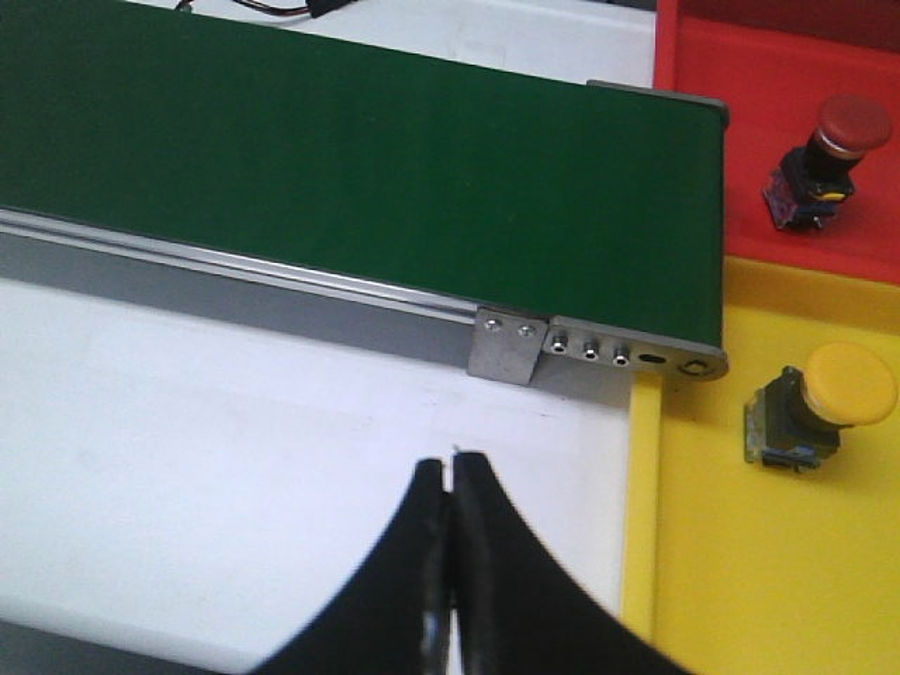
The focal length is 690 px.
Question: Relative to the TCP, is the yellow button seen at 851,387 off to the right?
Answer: Yes

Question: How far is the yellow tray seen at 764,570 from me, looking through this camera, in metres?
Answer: 0.327

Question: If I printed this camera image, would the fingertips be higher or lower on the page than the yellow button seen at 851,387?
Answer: Lower

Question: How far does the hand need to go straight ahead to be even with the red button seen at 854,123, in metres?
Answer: 0.283

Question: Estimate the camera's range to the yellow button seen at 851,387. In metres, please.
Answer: 0.293

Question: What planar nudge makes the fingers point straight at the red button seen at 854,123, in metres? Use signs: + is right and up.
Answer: +0.209, +0.040

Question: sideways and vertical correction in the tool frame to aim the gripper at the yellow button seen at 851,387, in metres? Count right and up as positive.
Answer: +0.166, -0.058

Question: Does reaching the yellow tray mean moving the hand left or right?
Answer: right

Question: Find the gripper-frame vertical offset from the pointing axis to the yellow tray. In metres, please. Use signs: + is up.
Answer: -0.153

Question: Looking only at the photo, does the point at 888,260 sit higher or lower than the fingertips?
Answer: Higher

